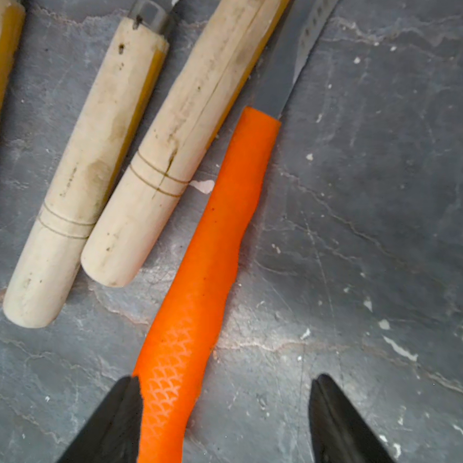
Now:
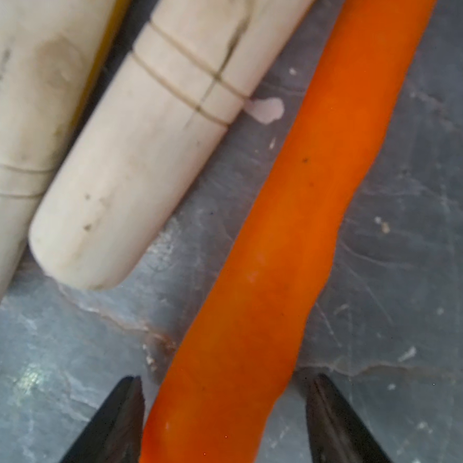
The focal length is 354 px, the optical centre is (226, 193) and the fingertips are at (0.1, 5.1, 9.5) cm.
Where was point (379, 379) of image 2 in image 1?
[290, 352]
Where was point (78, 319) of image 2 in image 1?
[107, 318]
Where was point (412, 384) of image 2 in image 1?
[311, 355]
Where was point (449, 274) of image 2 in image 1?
[320, 278]
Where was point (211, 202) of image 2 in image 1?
[180, 240]
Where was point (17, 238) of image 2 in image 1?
[75, 260]
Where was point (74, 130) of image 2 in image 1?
[104, 202]
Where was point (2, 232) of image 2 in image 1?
[68, 256]
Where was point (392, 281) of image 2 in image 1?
[287, 284]
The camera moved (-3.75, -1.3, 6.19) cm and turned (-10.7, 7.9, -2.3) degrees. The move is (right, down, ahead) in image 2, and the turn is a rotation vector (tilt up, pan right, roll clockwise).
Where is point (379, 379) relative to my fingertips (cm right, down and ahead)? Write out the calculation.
Same point in image 1: (290, 352)
Lens distortion: small
Without the rotation = (290, 352) rotated by (10.7, -7.9, 2.3) degrees = (233, 278)
Disparity in x = 233 − 379 = -146 px
Pixels from centre = 233 − 226 = 7 px
Depth = (focal length × move right − pixels from centre × move ahead) / disparity = (354 × (-3.75) − 7 × 6.19) / (-146) = (-1327.5 − 43.33) / (-146) = -1370.83 / (-146) = 9.4 cm
Right of the camera ≈ 4.1 cm
Down from the camera ≈ 4.6 cm
Offset = (right, down, depth) − fingertips = (4.1, 4.6, 9.4) − (0.1, 5.1, 9.5) = (4.0, -0.5, -0.1) cm
Is that point where the fingertips would close? maybe
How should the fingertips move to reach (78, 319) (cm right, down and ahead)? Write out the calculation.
Same point in image 1: (107, 318)
Lens distortion: small, but non-square pixels can throw off triangulation
Depth by eye ≈ 10.2 cm
Right of the camera ≈ -4.3 cm
Down from the camera ≈ 3.4 cm
Offset = (right, down, depth) − fingertips = (-4.3, 3.4, 10.2) − (0.1, 5.1, 9.5) = (-4.4, -1.7, 0.7) cm
Is that point where the fingertips would close? maybe
